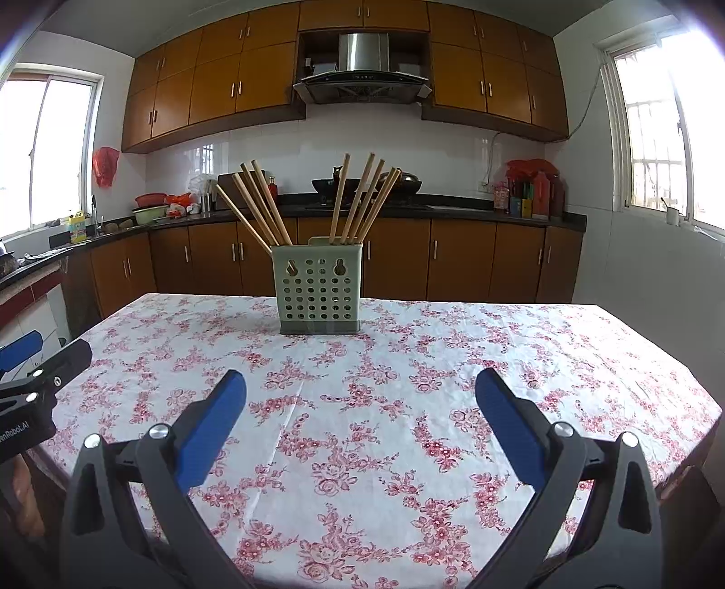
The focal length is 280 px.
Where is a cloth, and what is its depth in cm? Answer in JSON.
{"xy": [361, 469], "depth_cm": 20.2}
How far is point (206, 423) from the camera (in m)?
0.076
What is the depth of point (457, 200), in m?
1.944
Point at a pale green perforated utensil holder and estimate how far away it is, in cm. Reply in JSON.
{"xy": [318, 275], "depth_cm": 39.4}
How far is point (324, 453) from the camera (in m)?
0.217
